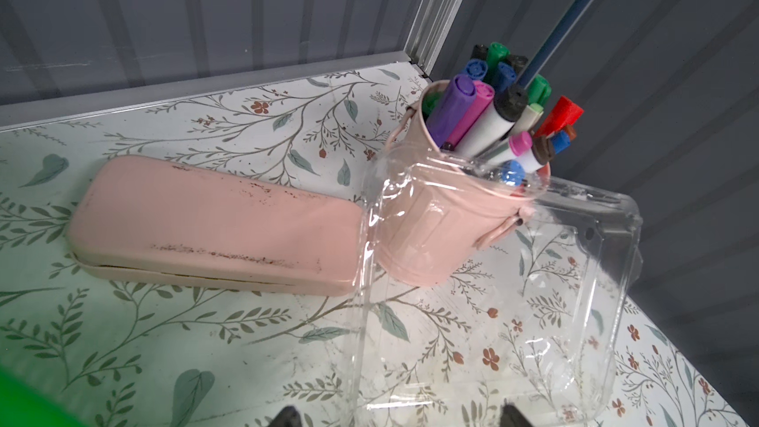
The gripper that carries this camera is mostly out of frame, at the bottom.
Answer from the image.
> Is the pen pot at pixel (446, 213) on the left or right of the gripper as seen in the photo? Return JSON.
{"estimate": "right"}
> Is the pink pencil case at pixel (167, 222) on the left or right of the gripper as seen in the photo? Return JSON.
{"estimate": "left"}
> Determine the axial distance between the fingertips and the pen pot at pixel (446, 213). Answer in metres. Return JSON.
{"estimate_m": 0.108}
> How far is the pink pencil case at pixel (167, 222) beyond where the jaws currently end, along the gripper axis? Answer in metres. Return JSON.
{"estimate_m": 0.100}
